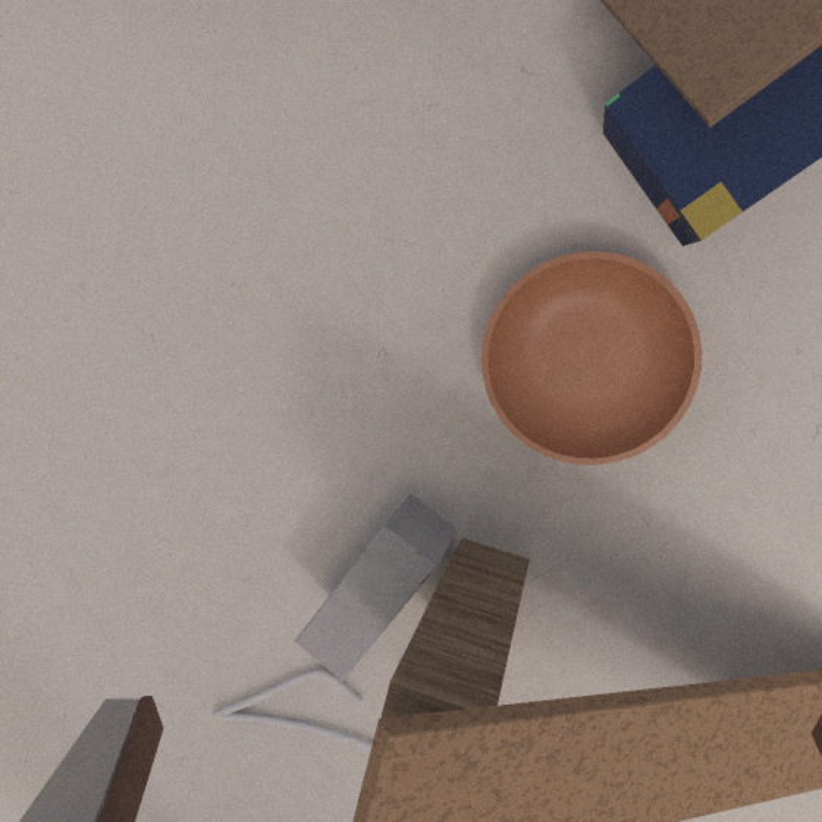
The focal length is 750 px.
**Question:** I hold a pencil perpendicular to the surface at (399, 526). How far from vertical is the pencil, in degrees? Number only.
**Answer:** 89

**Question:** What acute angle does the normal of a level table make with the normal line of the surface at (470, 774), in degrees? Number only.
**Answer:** 40

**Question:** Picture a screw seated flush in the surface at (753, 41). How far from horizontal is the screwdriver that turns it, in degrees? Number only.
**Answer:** 67

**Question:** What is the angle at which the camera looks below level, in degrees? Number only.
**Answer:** 73

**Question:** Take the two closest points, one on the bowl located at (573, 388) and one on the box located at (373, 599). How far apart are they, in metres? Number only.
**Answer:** 0.059

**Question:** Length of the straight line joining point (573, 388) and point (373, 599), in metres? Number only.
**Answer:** 0.130

